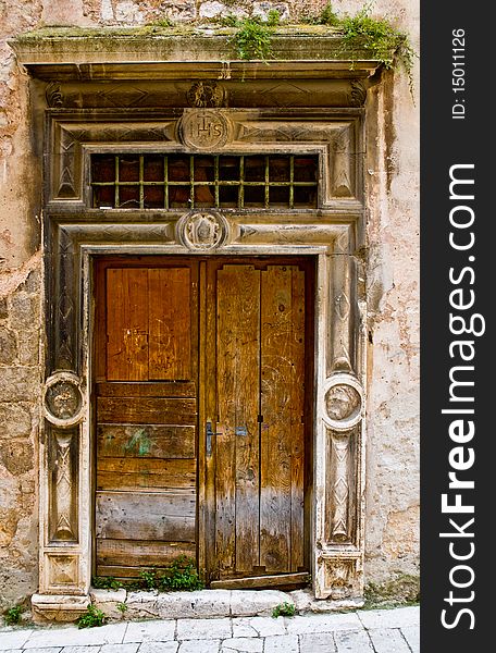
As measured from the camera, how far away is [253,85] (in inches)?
174

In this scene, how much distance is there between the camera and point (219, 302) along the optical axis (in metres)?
4.71

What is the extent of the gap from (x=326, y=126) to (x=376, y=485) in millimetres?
2368

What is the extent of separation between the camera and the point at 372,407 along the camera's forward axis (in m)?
4.55

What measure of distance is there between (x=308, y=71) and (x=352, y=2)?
61 cm

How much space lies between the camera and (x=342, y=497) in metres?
4.51

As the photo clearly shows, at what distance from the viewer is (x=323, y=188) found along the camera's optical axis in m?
4.46

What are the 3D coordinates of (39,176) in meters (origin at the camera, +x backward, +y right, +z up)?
(-4.50, -1.36, 0.98)

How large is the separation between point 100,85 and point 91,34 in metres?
0.31

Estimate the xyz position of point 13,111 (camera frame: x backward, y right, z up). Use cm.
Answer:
(-447, -152, 139)

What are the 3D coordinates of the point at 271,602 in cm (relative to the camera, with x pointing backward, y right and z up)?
(-452, 15, -181)

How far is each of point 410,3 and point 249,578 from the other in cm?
398

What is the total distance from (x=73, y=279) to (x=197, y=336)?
2.97ft

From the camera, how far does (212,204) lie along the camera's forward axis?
15.0 ft

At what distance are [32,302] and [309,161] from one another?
6.73ft

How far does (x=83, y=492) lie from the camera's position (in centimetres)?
454

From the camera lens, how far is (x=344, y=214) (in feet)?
14.6

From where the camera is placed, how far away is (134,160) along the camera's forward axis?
15.0 feet
